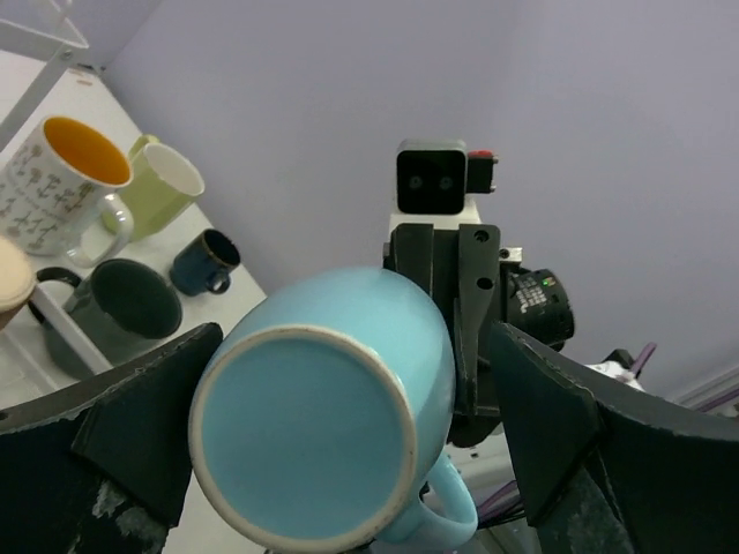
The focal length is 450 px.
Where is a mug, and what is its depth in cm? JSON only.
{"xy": [65, 173], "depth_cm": 39.8}
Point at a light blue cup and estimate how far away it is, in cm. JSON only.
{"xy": [325, 401], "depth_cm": 9.6}
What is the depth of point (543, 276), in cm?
32.1
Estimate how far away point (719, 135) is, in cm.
62.4
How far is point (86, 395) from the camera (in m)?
0.09
